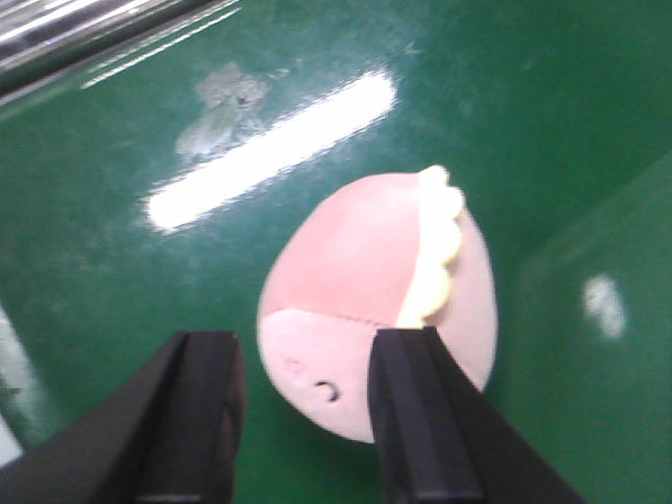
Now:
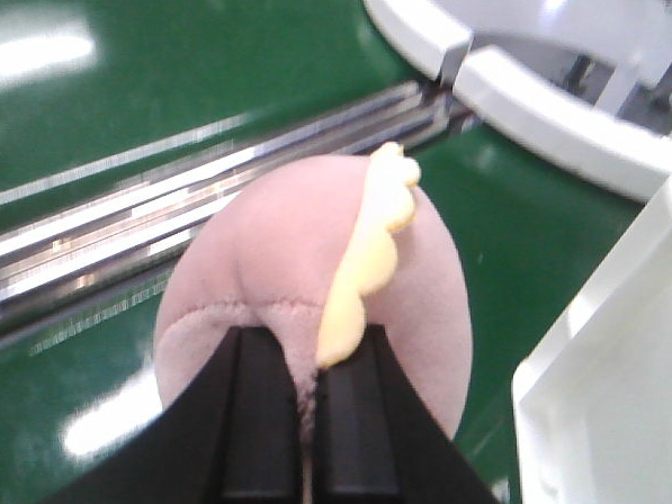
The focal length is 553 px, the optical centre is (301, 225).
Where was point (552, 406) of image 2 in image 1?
out of view
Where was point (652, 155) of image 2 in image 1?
out of view
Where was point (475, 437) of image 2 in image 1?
[629, 210]
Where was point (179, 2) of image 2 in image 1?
out of view
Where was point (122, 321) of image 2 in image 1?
[175, 56]
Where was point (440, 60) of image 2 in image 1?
out of view
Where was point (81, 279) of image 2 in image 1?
[123, 6]
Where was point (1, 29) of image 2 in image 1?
out of view
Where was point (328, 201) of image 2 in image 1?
moved
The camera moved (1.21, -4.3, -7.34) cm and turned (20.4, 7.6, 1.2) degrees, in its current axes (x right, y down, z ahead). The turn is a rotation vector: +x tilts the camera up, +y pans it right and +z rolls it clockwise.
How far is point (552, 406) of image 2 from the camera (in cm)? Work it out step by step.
Same point in image 1: out of view, so can't triangulate
Depth ~ 31.9 cm
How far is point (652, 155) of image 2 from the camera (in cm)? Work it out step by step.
Same point in image 1: out of view, so can't triangulate
Depth ~ 42.4 cm
